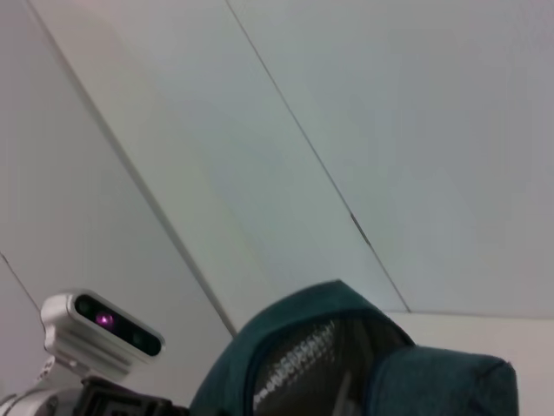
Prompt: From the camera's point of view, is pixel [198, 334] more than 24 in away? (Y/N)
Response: Y.

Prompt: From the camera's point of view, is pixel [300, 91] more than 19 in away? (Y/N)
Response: Y.

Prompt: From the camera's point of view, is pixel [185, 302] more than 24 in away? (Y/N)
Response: Y.

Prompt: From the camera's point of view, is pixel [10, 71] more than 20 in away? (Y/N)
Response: Y.

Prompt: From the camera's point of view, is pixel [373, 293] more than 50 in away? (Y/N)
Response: N.

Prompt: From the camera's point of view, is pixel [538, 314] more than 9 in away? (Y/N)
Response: Y.

